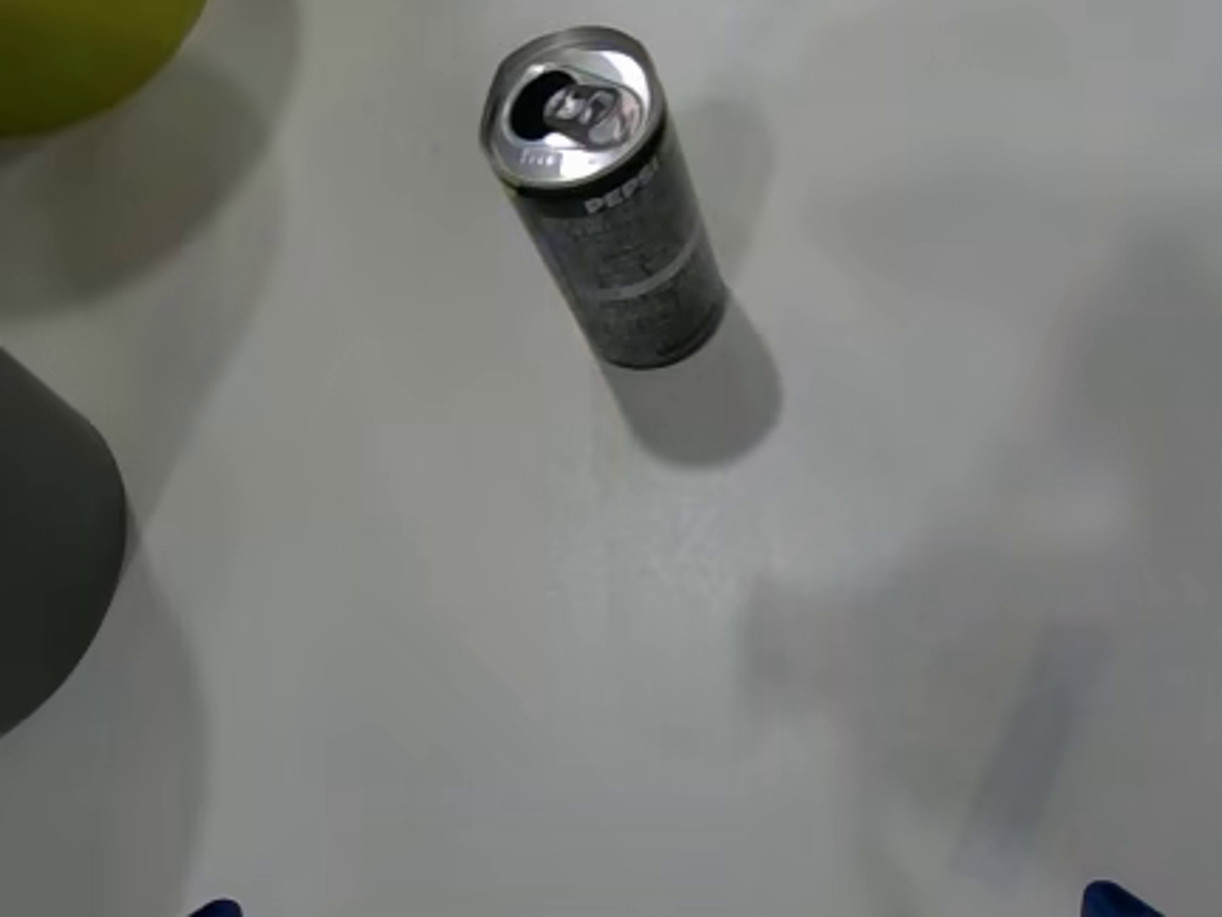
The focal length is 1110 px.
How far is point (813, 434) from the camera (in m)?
0.370
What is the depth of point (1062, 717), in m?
0.327
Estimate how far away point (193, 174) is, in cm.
46.5
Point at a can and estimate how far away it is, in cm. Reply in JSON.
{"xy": [601, 196], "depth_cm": 30.1}
